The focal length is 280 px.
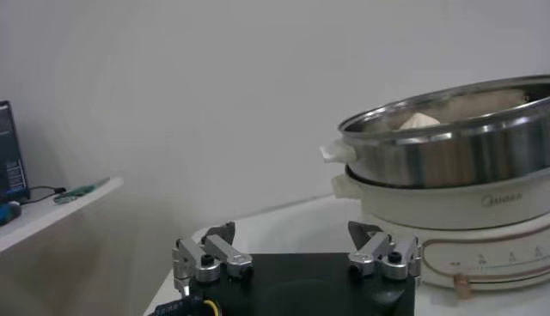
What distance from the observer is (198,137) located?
73.9 cm

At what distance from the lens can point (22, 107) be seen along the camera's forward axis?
717 mm

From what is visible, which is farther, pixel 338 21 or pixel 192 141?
pixel 192 141

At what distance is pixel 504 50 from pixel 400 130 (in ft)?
1.944

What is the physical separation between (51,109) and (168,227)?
430 millimetres

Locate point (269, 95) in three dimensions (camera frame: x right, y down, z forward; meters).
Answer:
(-0.021, -0.163, 0.712)

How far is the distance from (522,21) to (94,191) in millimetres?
1020

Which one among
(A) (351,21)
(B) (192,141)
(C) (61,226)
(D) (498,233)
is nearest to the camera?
(D) (498,233)

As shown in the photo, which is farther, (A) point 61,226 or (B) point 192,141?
(A) point 61,226

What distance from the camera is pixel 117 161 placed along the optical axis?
2.473ft

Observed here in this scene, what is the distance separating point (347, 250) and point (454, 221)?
0.733 ft

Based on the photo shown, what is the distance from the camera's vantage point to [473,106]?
491 millimetres

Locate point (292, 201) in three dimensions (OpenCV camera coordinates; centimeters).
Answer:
(4.1, 11.2, 78.1)

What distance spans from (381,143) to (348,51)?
423 mm

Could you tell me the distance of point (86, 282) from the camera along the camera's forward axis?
84.9cm

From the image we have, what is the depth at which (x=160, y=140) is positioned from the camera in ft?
2.427

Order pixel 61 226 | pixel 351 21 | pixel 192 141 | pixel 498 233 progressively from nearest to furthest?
1. pixel 498 233
2. pixel 351 21
3. pixel 192 141
4. pixel 61 226

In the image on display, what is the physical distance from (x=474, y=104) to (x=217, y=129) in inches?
21.91

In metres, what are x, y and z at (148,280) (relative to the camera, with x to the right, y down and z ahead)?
(-0.391, 0.361, 0.846)

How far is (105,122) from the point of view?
72.8 cm

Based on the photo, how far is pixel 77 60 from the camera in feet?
2.264

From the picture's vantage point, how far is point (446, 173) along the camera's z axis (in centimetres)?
30.6

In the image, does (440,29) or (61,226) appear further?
(61,226)
